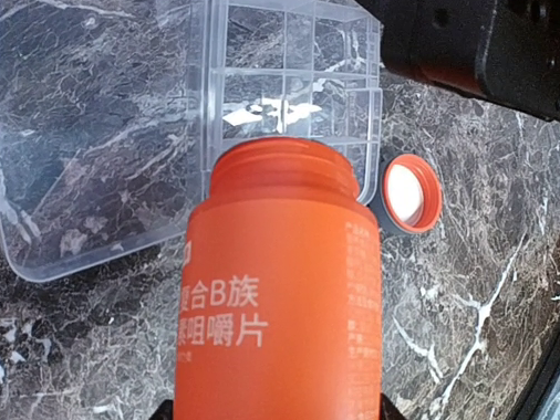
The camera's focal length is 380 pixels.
### Is point (x=84, y=75) in front of point (x=423, y=270), as seen from the camera? (yes/no)
Yes.

### Judging from the image, how far is point (x=84, y=75) from point (x=175, y=4)? No need to be exact. Use a full sentence.
Point (x=175, y=4) lies at a distance from point (x=84, y=75) of about 72 mm.

### Estimate the camera's range to point (x=242, y=248). No need to be exact. Use a full sentence.
The estimated depth of point (x=242, y=248) from the camera is 75 mm.

### Which is the far one, point (x=66, y=121) or point (x=175, y=4)? Use a full sentence.
Of point (x=66, y=121) and point (x=175, y=4), the one sitting further away is point (x=175, y=4).

### Give me the range from the camera to point (x=122, y=14). No need to be exact. Use a full sentence.
Measured from the camera, point (x=122, y=14) is 188 mm away.

### Estimate the camera's range to point (x=117, y=28). No need to be exact. Use a full sentence.
Along the camera's viewing axis, point (x=117, y=28) is 186 mm out.

